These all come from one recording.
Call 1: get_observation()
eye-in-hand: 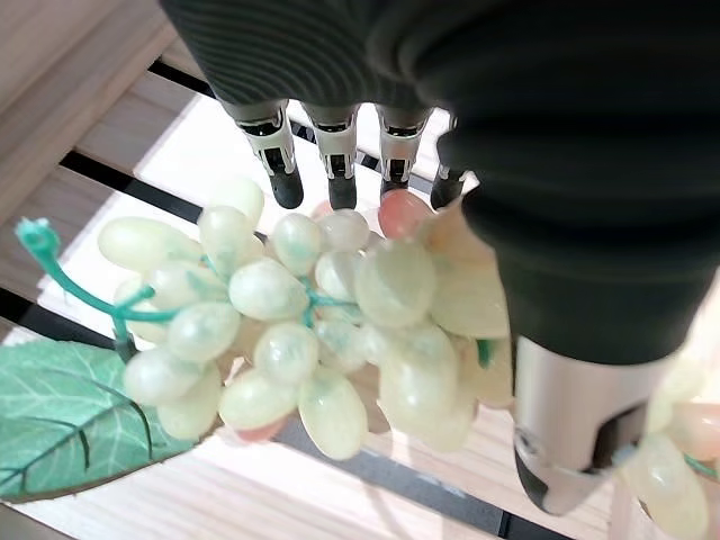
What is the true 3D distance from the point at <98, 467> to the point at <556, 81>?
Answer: Around 16.4 cm.
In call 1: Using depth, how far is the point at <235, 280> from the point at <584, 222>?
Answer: I get 10.1 cm.
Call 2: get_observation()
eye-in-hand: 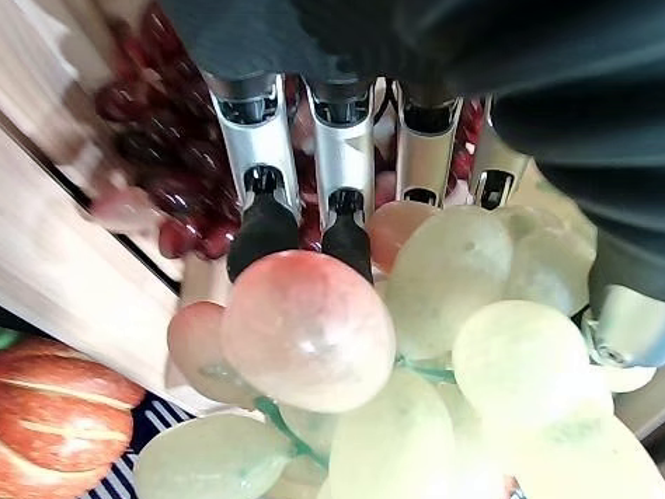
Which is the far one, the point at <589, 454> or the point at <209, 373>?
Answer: I think the point at <209, 373>.
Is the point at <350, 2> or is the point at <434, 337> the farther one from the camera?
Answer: The point at <434, 337>, it's more distant.
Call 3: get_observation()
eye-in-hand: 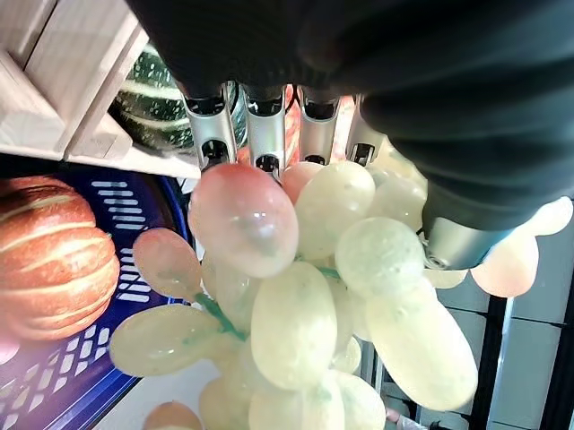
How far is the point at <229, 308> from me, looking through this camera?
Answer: I'd estimate 10.4 cm.
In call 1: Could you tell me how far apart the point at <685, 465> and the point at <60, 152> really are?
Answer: It's about 28.9 cm.
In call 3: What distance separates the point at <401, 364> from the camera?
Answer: Around 8.6 cm.
